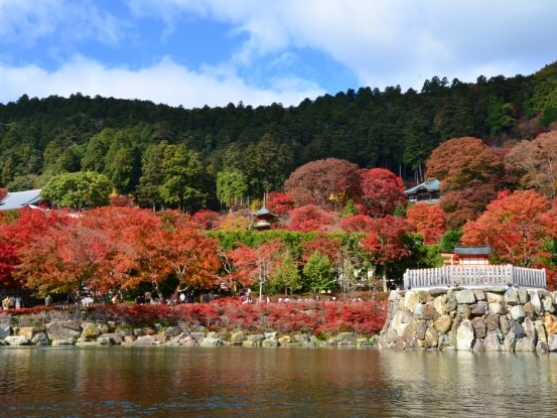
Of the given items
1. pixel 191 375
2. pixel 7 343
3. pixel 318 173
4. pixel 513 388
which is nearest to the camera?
pixel 513 388

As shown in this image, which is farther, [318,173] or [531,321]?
[318,173]

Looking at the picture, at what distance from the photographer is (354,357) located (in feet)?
80.9

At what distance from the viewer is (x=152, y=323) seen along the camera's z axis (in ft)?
115

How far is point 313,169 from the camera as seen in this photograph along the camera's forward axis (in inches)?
2545

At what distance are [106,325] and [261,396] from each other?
22.0 metres

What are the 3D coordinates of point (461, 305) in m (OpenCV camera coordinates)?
(7.80, 4.11, 26.61)

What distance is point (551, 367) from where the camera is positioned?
20424mm

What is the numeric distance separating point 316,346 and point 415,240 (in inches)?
682

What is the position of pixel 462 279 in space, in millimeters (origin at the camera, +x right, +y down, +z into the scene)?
(7986, 3054, 27104)

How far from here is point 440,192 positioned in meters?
67.0

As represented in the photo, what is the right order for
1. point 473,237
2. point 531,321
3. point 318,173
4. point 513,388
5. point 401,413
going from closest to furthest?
point 401,413 < point 513,388 < point 531,321 < point 473,237 < point 318,173

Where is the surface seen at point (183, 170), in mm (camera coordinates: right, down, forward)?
(-11002, -4450, 73147)

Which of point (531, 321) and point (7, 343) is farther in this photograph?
point (7, 343)

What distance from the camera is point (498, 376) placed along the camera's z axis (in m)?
17.5

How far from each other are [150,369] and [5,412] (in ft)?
26.2

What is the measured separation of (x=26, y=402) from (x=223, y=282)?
29343mm

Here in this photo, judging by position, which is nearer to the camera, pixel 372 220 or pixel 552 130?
pixel 372 220

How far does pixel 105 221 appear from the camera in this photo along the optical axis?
4235cm

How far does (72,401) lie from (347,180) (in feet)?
172

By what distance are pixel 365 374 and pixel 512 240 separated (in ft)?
67.5

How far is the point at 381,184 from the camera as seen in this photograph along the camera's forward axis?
212 ft

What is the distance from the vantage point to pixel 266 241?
147 ft
